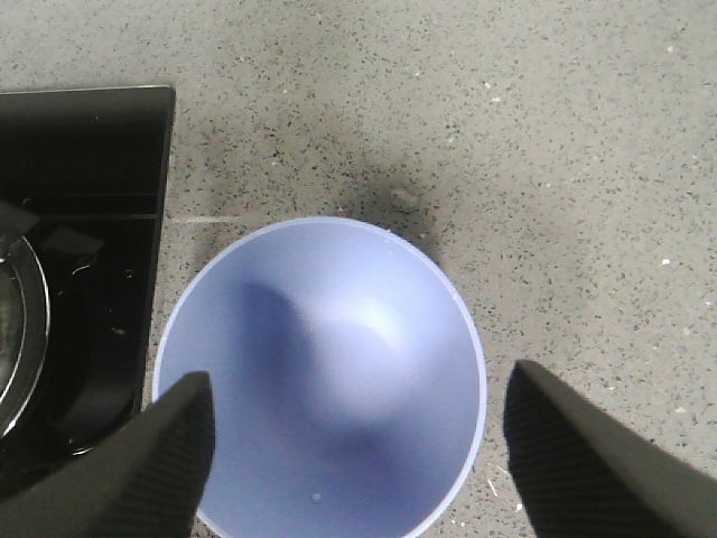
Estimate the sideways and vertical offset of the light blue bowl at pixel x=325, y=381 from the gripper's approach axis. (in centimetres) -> left by 1.9, down by 10.0
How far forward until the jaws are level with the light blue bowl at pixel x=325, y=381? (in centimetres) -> 16.1
